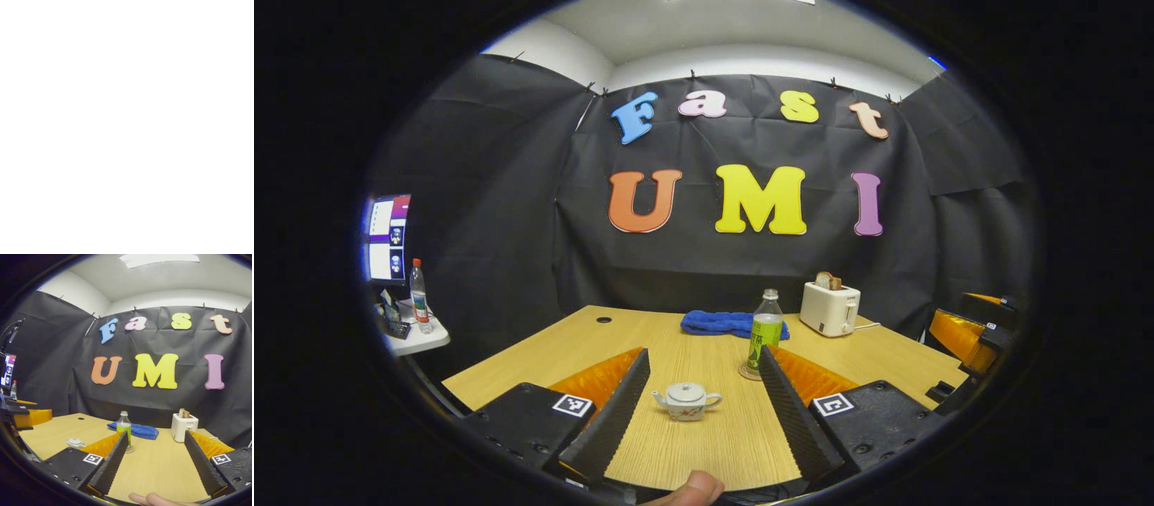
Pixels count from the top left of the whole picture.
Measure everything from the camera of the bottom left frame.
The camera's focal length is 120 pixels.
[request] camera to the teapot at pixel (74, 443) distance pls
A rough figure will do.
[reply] Around 33 centimeters
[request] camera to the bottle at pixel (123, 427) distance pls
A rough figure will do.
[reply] Around 42 centimeters
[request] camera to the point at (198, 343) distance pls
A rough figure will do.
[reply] Around 77 centimeters
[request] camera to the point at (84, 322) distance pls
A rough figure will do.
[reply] Around 152 centimeters
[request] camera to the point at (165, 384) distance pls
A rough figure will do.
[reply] Around 79 centimeters
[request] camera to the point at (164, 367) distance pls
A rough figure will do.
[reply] Around 84 centimeters
